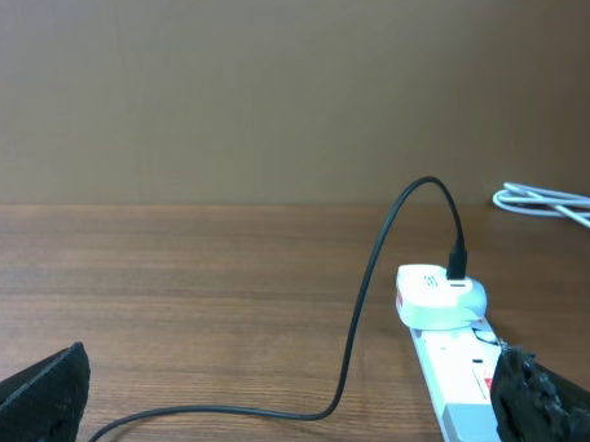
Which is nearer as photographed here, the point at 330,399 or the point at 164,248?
the point at 330,399

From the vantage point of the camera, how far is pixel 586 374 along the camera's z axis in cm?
33.4

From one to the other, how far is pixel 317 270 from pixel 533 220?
0.33 metres

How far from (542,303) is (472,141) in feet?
0.87

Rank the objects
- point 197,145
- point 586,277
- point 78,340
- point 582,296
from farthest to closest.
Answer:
point 197,145
point 586,277
point 582,296
point 78,340

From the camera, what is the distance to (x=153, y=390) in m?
0.32

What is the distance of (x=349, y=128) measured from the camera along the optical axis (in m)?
0.59

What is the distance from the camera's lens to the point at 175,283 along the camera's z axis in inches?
17.46

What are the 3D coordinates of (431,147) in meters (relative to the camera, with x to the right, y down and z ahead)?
(0.195, -0.104, 0.599)

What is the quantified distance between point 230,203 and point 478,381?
0.43 metres

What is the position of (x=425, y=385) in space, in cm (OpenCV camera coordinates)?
(10.0, 12.7, 32.3)

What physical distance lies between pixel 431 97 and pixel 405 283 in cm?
32.3

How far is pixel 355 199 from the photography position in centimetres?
63.4

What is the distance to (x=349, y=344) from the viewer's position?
0.34 meters

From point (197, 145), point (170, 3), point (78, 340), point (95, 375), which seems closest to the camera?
point (95, 375)

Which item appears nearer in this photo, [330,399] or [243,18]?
[330,399]

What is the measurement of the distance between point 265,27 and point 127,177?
0.29 metres

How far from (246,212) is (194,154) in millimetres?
112

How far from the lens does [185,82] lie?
1.830ft

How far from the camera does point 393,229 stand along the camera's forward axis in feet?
1.82

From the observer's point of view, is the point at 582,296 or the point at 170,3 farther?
the point at 170,3

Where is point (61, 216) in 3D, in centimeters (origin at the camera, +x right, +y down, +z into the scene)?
(-33.3, -0.6, 59.2)

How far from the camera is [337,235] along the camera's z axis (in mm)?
540
